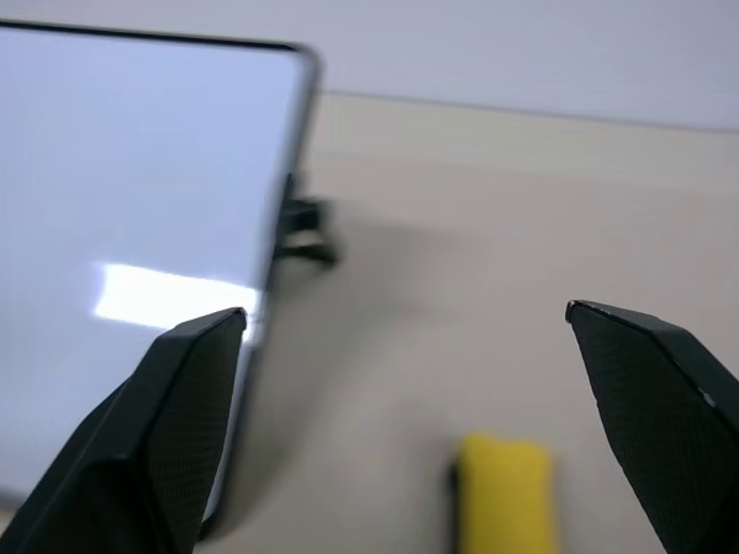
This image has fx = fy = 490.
**Question:** Compute the depth of pixel <624, 394> in camera coordinates. Answer in centimetres. Round it. Write numbers in words.
**Answer:** Eight centimetres.

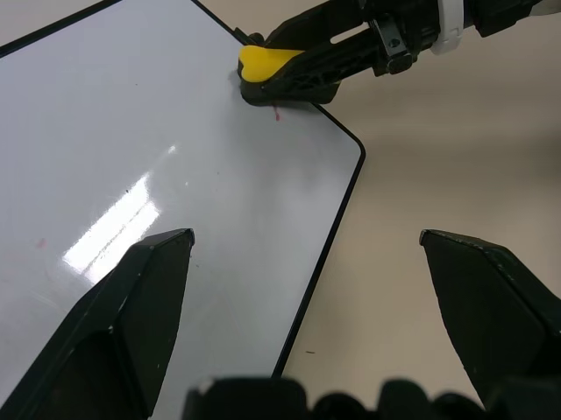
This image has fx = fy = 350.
**Question:** Compute the depth of the yellow eraser at pixel <263, 61> in camera coordinates. Answer in centimetres. Round it. Write numbers in words.
**Answer:** Twenty-one centimetres.

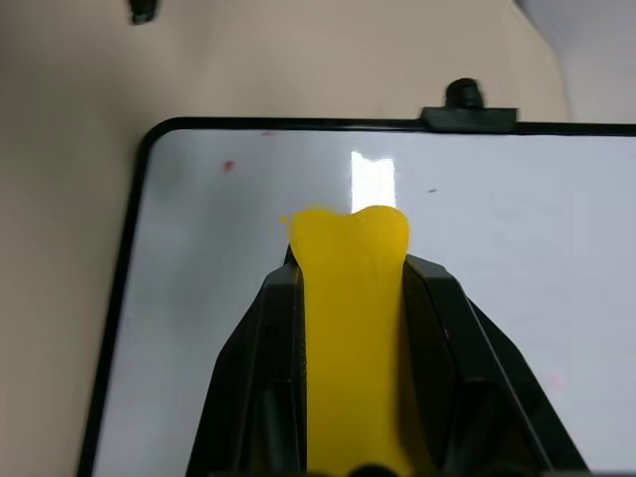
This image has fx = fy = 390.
**Question:** Compute the depth of pixel <228, 390> in camera coordinates. Answer in centimetres. Round it. Write numbers in words.
**Answer:** Six centimetres.

